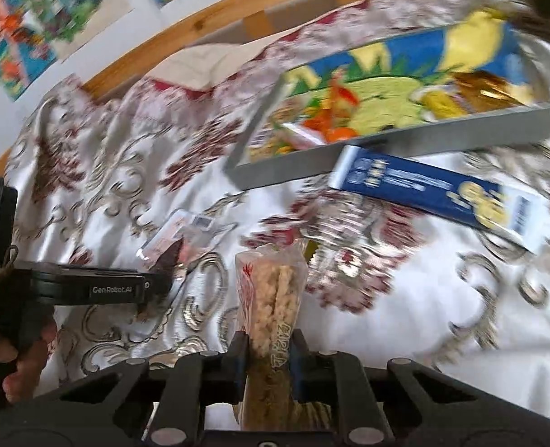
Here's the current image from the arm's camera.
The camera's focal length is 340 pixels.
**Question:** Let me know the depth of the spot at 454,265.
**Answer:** 21 cm or so.

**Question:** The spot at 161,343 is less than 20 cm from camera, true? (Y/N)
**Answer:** N

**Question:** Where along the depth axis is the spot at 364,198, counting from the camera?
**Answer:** About 27 cm from the camera.

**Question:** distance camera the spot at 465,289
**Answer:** It's 19 cm away.

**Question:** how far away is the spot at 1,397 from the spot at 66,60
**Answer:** approx 86 cm

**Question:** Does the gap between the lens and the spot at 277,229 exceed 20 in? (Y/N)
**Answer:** N

